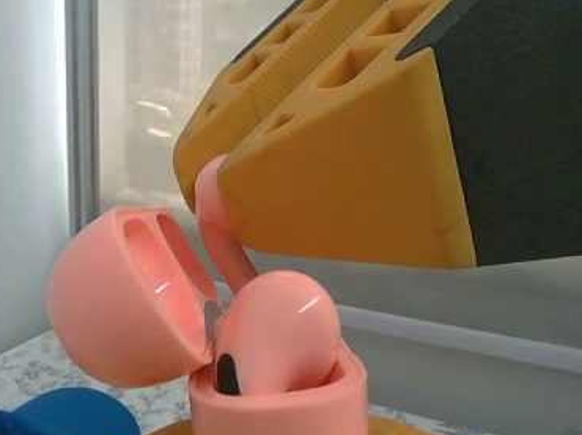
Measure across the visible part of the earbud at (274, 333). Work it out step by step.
Physical size ≈ 1.5 cm
Edges: (219, 333), (340, 333)
Apparent size = 340 - 219 = 121 px
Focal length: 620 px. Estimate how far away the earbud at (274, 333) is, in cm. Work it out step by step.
Distance = focal length * physical size / apparent size = 620 * 1.5 / 121 = 7.7 cm
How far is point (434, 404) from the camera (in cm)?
77.2
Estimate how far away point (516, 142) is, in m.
0.10
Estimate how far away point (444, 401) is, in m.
0.77
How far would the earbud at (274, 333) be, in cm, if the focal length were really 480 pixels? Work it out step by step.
Distance = focal length * physical size / apparent size = 480 * 1.5 / 121 = 6.0 cm
